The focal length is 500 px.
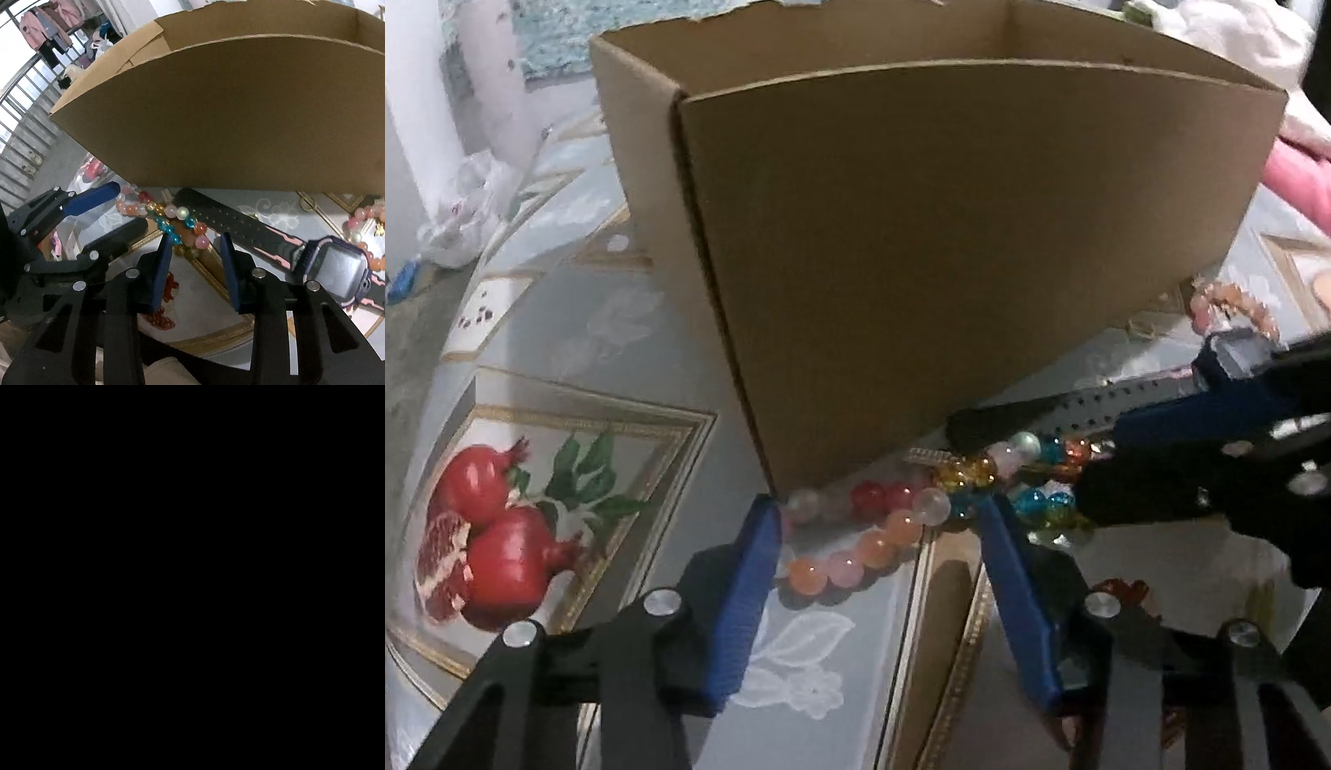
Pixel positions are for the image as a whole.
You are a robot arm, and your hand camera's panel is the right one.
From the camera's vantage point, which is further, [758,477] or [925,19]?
[925,19]

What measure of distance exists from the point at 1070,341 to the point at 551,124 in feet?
6.552

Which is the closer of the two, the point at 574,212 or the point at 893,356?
the point at 893,356

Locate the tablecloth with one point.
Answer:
(495, 540)

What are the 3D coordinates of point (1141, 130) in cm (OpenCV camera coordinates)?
(7.3, -6.7, 10.3)

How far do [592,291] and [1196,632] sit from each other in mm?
265

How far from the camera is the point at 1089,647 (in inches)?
2.50

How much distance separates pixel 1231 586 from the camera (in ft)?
0.361

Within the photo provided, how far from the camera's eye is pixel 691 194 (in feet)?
0.215

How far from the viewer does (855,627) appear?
0.369 ft

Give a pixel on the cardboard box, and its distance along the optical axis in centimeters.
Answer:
(956, 209), 9.2 centimeters

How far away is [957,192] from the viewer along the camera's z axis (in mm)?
89

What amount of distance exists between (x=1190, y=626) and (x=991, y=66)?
146 millimetres

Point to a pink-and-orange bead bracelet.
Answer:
(875,545)

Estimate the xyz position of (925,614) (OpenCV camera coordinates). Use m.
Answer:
(0.017, 0.057, 0.114)

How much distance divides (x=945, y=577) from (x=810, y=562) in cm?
3.5

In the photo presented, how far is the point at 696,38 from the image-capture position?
20.6 centimetres

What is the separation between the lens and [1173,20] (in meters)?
0.415

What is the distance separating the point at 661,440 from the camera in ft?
0.493

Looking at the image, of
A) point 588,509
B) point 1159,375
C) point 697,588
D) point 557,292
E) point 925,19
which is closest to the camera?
point 697,588
